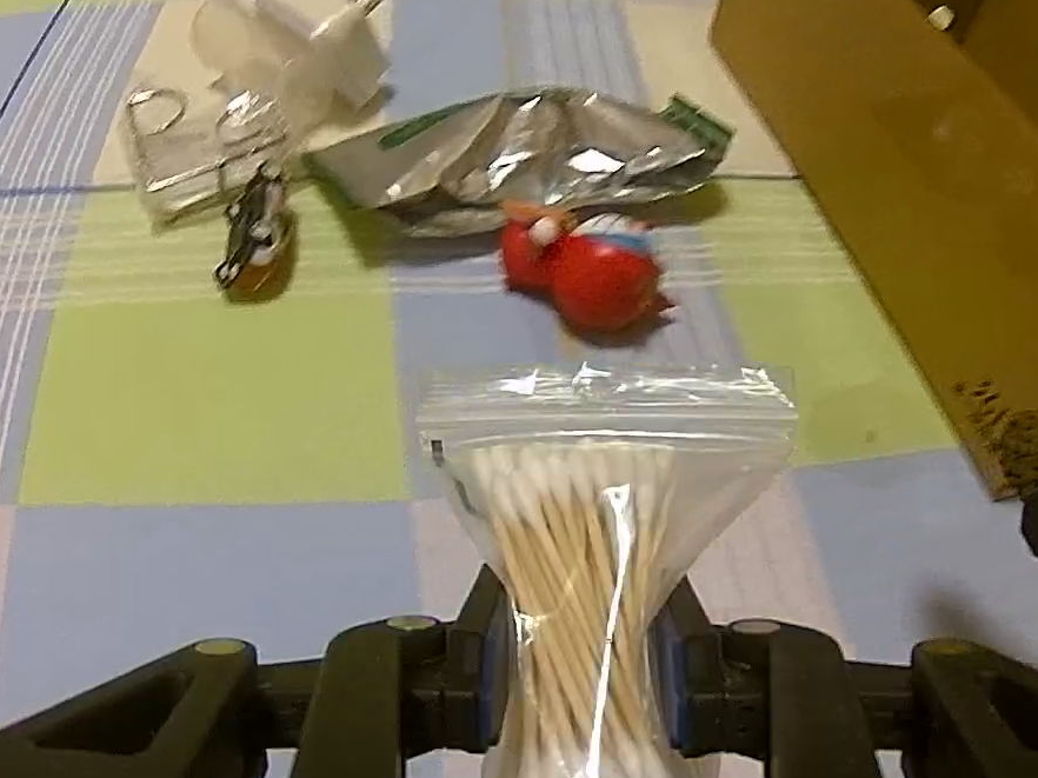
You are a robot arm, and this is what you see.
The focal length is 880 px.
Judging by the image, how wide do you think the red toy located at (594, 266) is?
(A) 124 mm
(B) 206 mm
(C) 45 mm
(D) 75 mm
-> (C) 45 mm
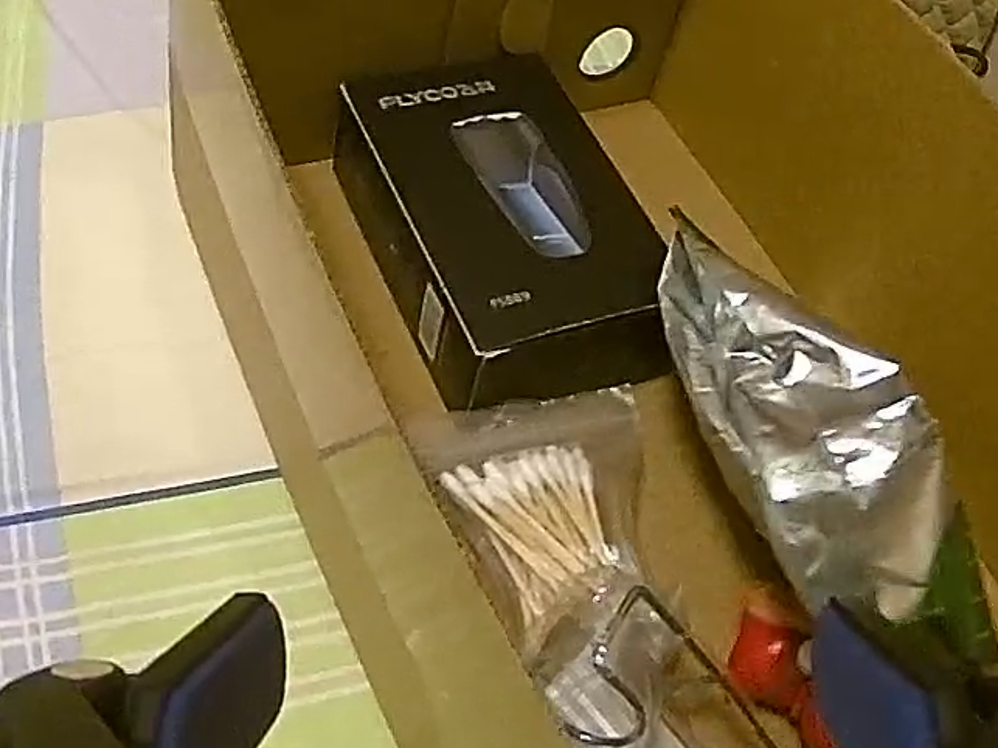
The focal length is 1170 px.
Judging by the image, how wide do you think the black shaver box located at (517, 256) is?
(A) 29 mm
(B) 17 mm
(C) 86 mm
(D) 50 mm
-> (C) 86 mm
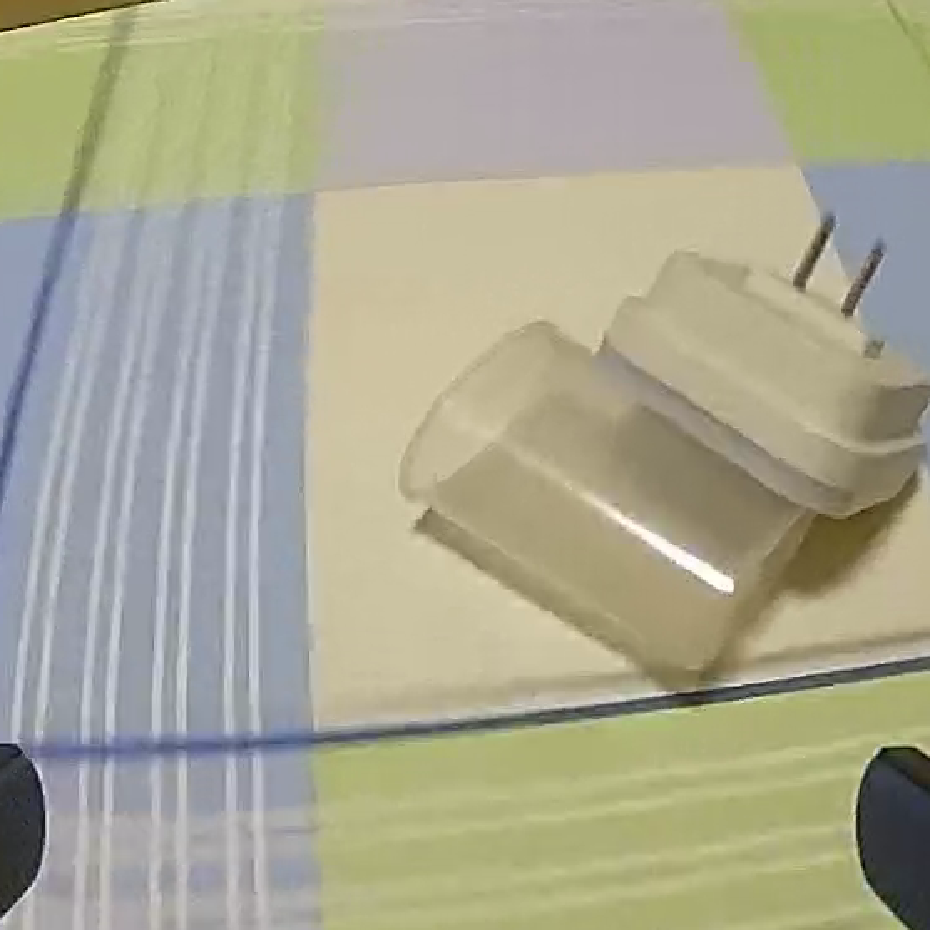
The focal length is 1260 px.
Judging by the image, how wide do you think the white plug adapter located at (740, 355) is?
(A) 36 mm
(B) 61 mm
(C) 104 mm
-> (A) 36 mm
